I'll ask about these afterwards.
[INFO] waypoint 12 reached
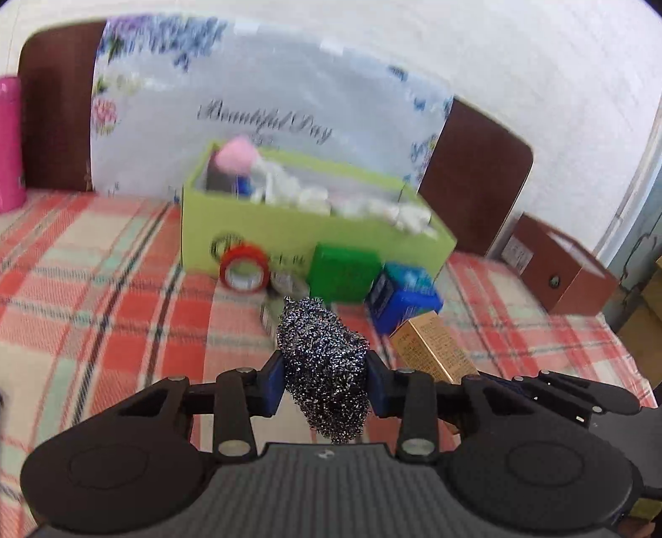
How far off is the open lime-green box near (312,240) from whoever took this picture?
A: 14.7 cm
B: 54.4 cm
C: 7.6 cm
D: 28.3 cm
D
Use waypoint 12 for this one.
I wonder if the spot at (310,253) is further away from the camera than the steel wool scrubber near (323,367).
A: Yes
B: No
A
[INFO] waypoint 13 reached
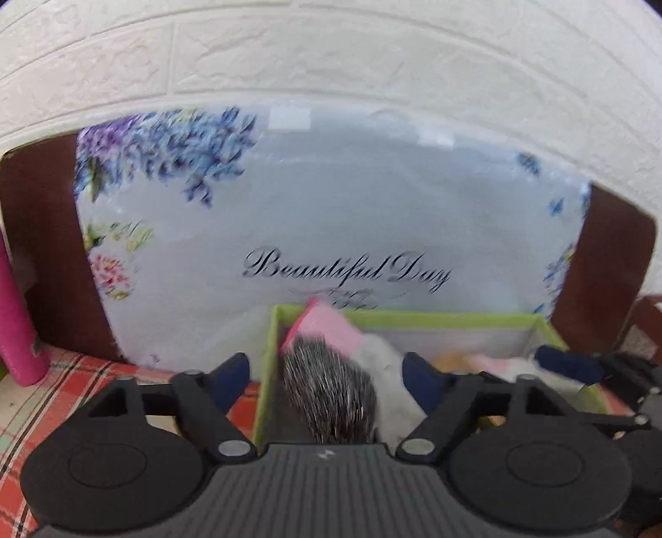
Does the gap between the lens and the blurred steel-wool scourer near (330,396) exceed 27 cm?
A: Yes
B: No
B
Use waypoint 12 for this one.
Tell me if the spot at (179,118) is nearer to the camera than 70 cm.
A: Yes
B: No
A
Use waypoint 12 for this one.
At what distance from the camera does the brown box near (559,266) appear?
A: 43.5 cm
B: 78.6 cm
A
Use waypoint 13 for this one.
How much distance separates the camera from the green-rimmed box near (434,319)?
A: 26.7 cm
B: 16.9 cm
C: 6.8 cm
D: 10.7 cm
A
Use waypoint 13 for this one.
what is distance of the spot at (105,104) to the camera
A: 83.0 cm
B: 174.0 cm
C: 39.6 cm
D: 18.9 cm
D
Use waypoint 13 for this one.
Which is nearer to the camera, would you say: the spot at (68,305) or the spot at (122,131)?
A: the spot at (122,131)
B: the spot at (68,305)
A
